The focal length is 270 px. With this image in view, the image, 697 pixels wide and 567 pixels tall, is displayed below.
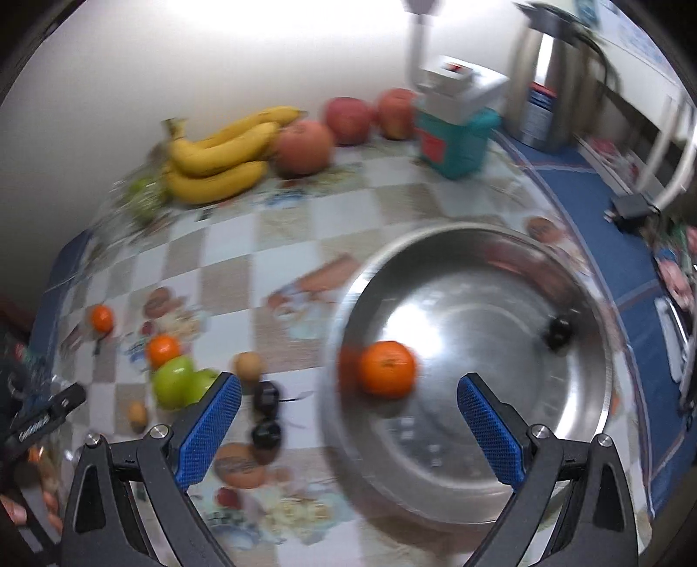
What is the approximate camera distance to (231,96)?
297 mm

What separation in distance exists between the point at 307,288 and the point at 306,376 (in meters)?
0.08

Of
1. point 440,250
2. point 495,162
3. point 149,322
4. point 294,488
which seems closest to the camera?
point 294,488

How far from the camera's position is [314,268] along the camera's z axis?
0.789 feet

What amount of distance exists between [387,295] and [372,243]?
2.48 inches

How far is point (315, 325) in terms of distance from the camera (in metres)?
0.22

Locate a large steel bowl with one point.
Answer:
(479, 458)

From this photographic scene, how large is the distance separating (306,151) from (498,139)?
0.30 metres

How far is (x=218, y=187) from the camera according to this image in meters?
0.29

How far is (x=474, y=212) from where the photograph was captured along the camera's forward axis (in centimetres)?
25.0

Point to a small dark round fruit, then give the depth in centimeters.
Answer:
(559, 332), 16.5 centimeters

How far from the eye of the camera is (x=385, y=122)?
0.30 m

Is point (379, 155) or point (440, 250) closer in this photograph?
point (440, 250)

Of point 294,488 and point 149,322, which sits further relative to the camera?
point 149,322

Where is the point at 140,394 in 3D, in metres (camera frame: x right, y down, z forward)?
(-0.218, 0.100, 0.205)

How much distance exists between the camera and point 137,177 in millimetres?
351

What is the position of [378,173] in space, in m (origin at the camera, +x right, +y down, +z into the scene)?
(0.037, -0.150, 0.292)

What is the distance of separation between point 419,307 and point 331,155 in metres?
0.21

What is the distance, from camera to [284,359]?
8.18 inches
